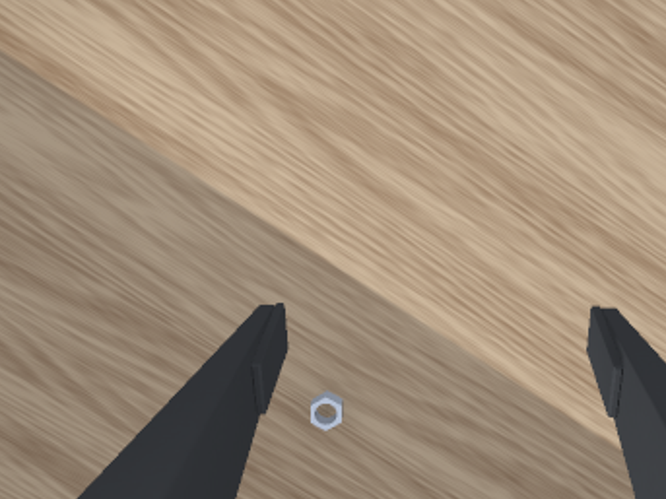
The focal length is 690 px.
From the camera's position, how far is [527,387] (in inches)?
8.80

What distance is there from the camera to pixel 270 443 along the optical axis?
236mm

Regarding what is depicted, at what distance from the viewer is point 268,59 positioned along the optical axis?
20.9cm

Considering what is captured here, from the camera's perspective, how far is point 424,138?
8.24 inches

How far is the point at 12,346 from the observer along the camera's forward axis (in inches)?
9.32

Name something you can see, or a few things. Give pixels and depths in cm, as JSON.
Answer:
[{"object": "nut", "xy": [323, 420], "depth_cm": 23.0}]

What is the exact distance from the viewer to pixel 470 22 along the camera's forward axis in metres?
0.200

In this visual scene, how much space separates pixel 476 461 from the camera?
0.757ft

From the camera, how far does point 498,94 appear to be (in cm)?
20.4
